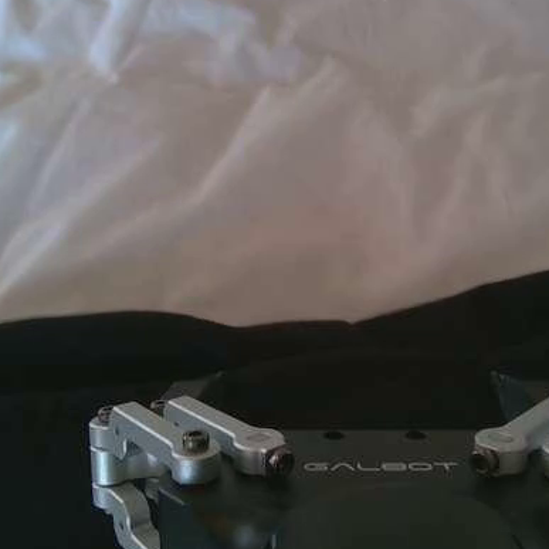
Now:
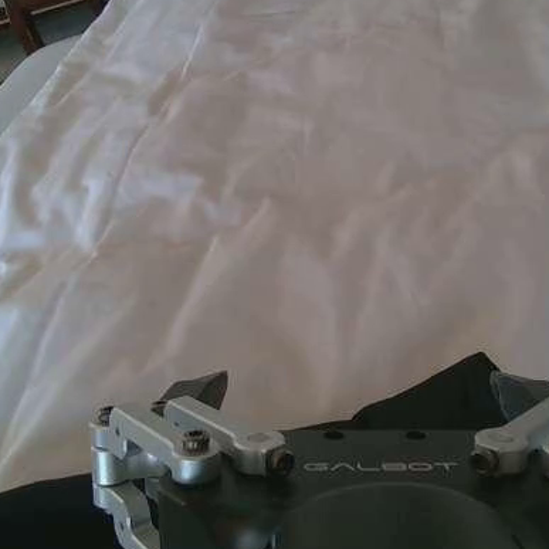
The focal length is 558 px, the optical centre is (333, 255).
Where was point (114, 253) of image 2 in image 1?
[138, 83]
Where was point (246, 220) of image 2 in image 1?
[304, 77]
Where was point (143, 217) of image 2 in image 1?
[177, 49]
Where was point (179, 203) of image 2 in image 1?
[223, 41]
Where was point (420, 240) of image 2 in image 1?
[518, 141]
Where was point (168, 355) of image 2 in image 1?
[200, 214]
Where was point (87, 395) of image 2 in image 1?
[96, 242]
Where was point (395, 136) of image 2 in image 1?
[492, 16]
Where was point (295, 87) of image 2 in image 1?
out of view
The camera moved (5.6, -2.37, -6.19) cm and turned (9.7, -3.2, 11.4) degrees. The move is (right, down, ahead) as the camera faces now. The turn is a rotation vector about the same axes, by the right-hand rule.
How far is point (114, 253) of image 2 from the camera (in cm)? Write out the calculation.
In image 1: (138, 83)
Lens distortion: small
With the camera's turn undone = (138, 83) rotated by (-9.7, 3.2, -11.4) degrees = (158, 220)
Parallax in x = 158 - 114 = 44 px
Pixels from centre = 158 - 333 = -175 px
Depth = (focal length · move right - pixels from centre · move ahead) / parallax = (558 · 5.6 - (-175) · (-6.19)) / 44 = (3124.8 - 1083.25) / 44 = 2041.55 / 44 = 46.4 cm
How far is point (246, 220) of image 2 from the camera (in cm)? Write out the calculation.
In image 1: (304, 77)
Lens distortion: small
With the camera's turn undone = (304, 77) rotated by (-9.7, 3.2, -11.4) degrees = (311, 182)
Parallax in x = 311 - 246 = 65 px
Pixels from centre = 311 - 333 = -22 px
Depth = (focal length · move right - pixels from centre · move ahead) / parallax = (558 · 5.6 - (-22) · (-6.19)) / 65 = (3124.8 - 136.18) / 65 = 2988.62 / 65 = 46.0 cm
